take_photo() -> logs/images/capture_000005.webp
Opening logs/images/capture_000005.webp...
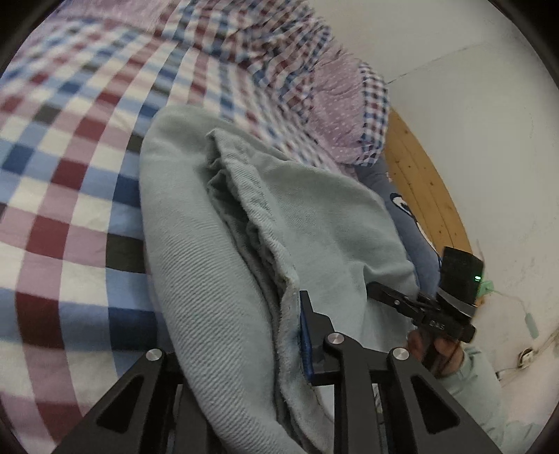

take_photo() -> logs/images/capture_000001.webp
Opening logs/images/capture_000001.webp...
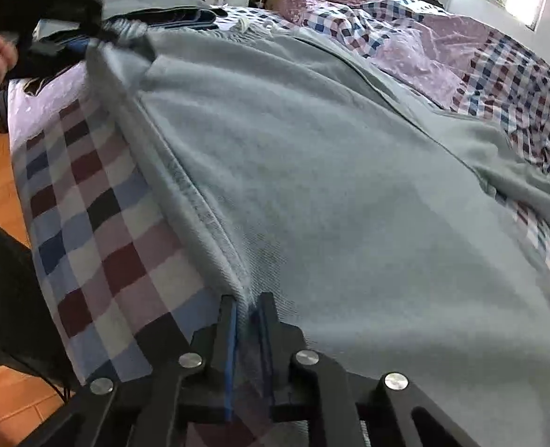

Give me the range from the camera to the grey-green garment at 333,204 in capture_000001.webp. The range from the camera to the grey-green garment at 333,204 in capture_000001.webp is 6.6 inches.
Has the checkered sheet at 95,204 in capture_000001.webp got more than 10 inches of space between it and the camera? No.
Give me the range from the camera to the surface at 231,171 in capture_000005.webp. The range from the camera to the surface at 231,171 in capture_000005.webp is 3.9 inches.
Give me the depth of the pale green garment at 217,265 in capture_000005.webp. Along the camera's viewing axis, the pale green garment at 217,265 in capture_000005.webp is 3.1 inches out.
